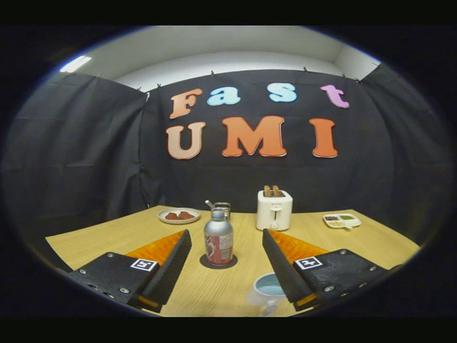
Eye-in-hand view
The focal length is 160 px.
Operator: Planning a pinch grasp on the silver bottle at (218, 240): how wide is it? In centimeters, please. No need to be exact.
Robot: 7 centimeters
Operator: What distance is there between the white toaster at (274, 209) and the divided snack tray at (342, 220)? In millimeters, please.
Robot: 369 millimeters
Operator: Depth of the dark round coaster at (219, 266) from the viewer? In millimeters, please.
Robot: 356 millimeters
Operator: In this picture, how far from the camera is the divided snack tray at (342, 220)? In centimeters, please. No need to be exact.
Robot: 52 centimeters
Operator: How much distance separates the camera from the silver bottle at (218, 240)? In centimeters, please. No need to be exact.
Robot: 34 centimeters
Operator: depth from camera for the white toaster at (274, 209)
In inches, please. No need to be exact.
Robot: 20 inches
